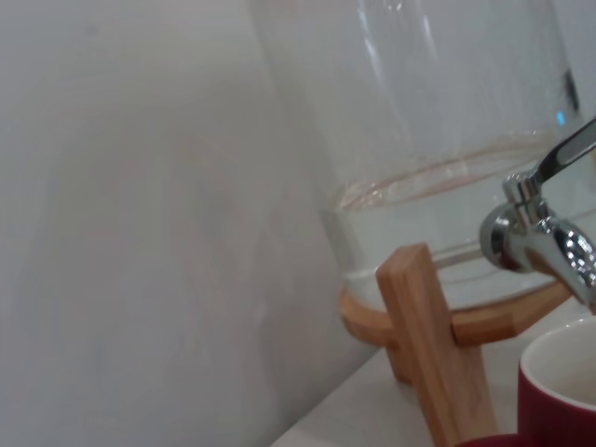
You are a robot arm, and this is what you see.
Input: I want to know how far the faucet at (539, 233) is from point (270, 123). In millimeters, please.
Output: 259 mm
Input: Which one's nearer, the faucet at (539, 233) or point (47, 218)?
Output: the faucet at (539, 233)
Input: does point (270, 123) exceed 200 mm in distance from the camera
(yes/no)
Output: yes
